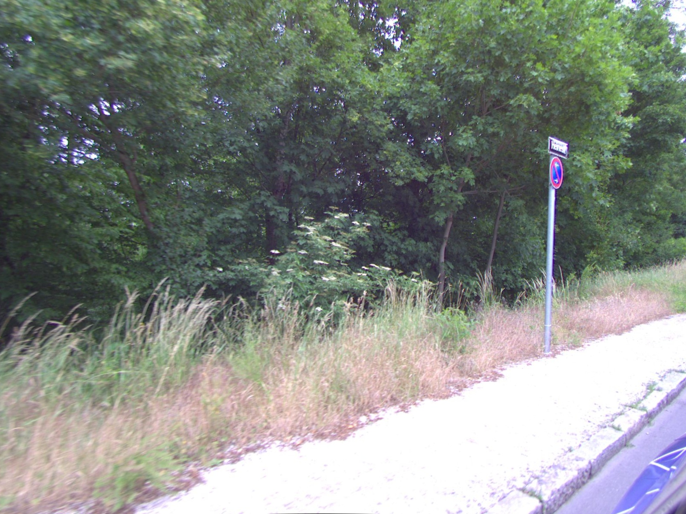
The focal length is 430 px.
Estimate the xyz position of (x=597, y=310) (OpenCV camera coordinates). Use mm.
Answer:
(4682, 954, 8113)

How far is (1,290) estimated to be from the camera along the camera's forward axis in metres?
6.65

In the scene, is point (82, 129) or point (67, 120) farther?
point (82, 129)

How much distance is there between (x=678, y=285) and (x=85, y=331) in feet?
51.3

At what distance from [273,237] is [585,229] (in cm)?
1795

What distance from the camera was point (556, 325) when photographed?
6.87 m

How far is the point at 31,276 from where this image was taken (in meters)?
7.07

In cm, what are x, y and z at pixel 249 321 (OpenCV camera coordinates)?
(-216, 144, 974)

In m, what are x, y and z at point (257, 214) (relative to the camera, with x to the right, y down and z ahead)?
(-2.16, -1.03, 10.62)

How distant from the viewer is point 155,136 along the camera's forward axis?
4702mm

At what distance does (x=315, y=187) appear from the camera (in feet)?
29.8

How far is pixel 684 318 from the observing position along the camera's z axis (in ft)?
31.5

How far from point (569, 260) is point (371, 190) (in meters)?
14.7

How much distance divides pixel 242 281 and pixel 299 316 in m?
2.43

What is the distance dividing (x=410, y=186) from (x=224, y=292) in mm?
6382

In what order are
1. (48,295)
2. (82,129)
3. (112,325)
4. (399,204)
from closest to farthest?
(82,129) → (48,295) → (112,325) → (399,204)

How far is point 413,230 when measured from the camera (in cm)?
1229

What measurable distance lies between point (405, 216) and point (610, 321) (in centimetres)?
523

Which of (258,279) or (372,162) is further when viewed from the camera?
(372,162)

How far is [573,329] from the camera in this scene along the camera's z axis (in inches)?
297

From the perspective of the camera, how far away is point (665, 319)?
923 cm

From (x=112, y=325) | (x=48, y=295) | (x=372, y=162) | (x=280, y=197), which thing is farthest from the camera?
(x=280, y=197)

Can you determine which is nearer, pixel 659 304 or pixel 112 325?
pixel 112 325
